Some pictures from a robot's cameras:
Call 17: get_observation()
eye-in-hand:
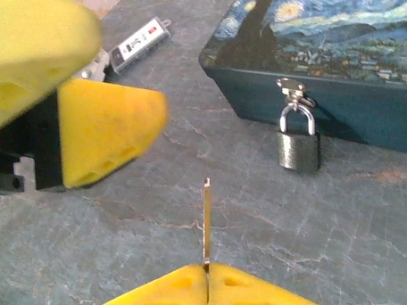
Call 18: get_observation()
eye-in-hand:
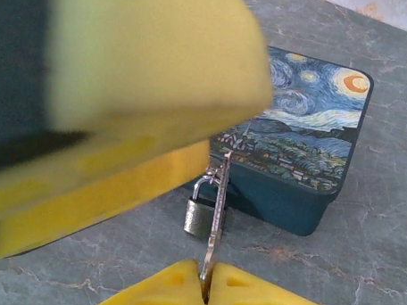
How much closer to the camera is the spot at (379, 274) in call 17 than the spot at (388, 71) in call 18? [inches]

7.2

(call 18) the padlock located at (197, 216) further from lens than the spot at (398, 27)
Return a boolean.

false

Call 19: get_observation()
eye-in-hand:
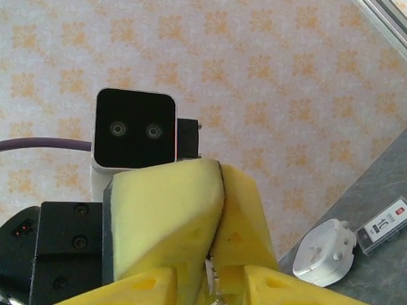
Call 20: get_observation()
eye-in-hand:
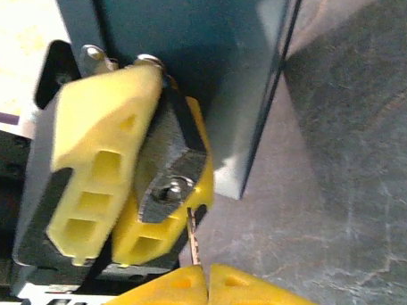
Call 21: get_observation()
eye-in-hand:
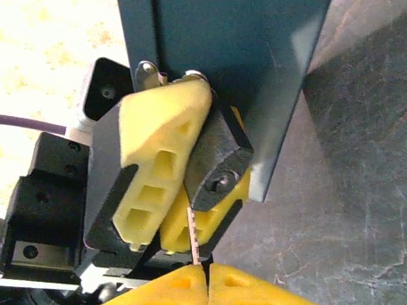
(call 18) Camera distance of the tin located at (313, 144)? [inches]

9.6

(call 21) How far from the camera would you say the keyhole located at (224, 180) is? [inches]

4.6

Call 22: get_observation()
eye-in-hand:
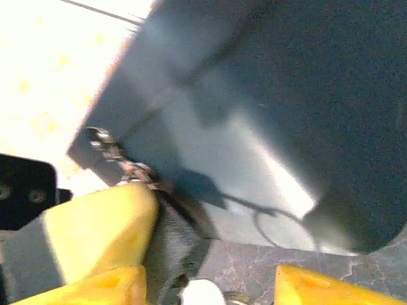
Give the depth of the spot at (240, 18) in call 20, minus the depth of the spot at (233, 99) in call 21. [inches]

-2.1

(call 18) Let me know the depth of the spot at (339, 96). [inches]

10.6

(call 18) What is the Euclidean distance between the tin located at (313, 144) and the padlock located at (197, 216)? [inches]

4.3

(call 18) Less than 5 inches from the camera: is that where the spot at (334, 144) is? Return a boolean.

false

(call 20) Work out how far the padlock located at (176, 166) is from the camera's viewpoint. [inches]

3.6

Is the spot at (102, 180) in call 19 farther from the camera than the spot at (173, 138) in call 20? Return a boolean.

true

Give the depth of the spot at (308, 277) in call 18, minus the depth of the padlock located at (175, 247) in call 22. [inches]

6.0

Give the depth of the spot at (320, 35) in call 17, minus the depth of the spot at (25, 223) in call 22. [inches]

2.2

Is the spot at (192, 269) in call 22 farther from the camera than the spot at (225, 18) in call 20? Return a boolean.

true

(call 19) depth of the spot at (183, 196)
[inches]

3.6

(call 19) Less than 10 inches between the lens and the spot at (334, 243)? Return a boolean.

false

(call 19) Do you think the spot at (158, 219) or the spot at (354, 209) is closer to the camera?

spot at (158, 219)

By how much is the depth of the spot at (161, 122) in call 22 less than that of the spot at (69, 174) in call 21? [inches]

2.4

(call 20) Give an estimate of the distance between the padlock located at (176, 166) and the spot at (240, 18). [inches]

1.6

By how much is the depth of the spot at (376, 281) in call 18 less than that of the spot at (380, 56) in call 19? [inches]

18.3

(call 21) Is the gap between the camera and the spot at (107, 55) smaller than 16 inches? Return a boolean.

false

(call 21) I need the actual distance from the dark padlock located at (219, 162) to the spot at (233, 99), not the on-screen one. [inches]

1.5

